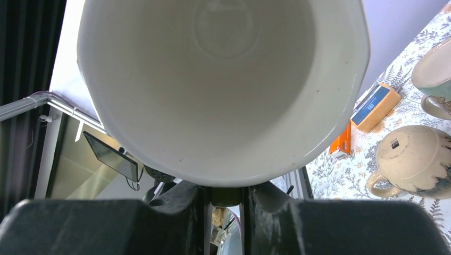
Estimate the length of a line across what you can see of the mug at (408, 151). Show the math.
Actual span ≈ 9.5 cm
Opposite edges: (408, 192), (409, 126)
Span in the image = √((409 - 408)² + (192 - 126)²) = 66 px
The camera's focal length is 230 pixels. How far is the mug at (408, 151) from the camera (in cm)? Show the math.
Distance from the camera = focal length × actual span / span in the image = 230 × 9.5 / 66 = 33.1 cm
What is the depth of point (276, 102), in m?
0.10
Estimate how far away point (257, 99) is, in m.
0.11
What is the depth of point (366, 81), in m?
0.67
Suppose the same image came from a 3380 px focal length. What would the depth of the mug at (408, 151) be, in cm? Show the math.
Distance from the camera = focal length × actual span / span in the image = 3380 × 9.5 / 66 = 486.5 cm
